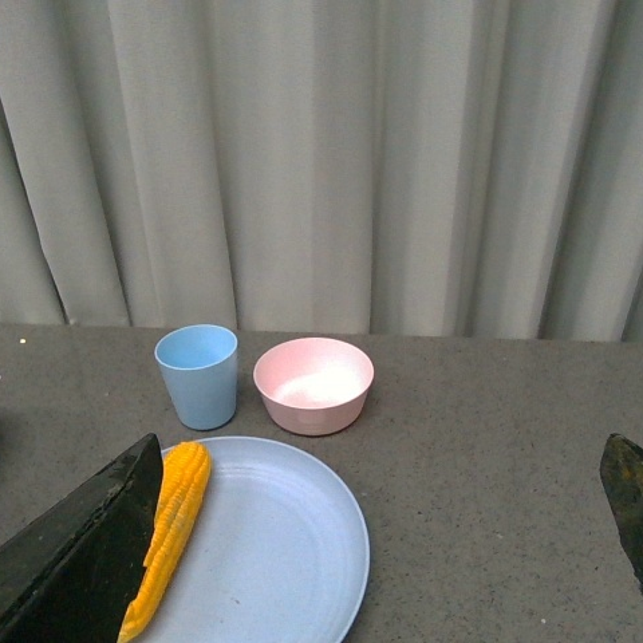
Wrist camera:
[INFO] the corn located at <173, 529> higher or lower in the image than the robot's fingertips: Lower.
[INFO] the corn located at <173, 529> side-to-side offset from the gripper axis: Left by 12 centimeters.
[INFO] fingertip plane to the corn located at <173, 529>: 18 centimeters.
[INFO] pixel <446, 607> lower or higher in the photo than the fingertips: Lower.
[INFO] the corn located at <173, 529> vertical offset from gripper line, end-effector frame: Down by 24 centimeters.
